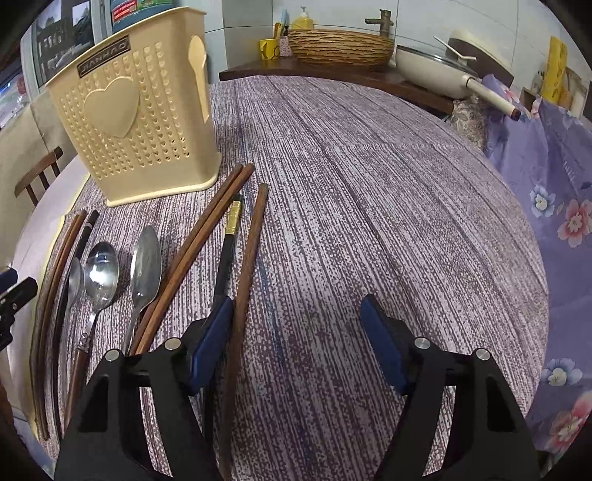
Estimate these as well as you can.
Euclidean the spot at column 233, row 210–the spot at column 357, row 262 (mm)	96
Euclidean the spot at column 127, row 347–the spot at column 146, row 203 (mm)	132
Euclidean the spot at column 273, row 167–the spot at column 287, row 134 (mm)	66
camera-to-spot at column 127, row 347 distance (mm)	100
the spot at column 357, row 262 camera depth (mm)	142
